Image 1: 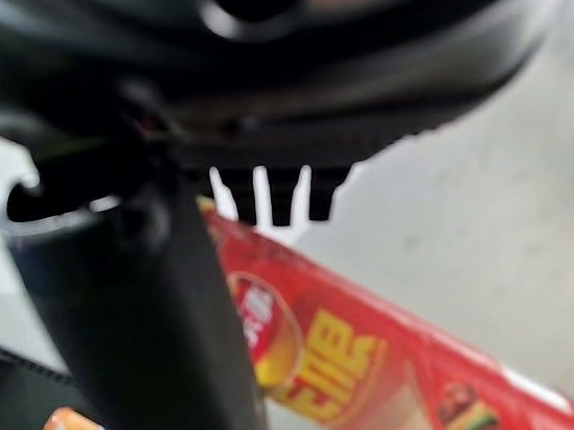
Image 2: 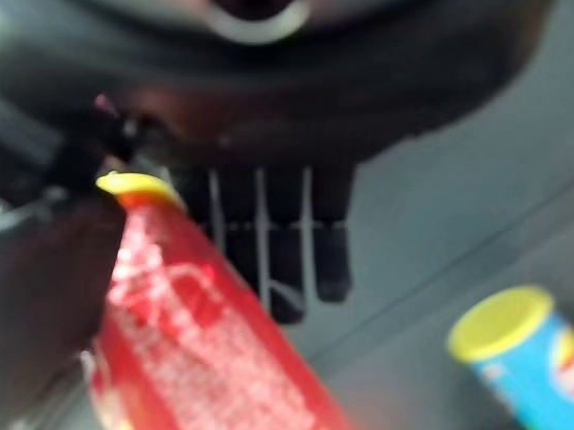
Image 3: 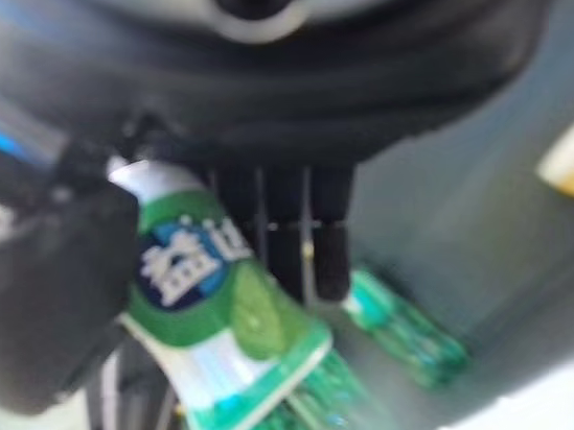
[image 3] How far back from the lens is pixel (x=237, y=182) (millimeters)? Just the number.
103
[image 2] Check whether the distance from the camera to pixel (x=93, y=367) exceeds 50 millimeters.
Yes.
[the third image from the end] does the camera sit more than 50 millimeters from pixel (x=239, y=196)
Yes.
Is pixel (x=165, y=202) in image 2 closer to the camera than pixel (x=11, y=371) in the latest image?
No.
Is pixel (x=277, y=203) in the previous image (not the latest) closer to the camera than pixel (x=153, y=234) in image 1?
No.
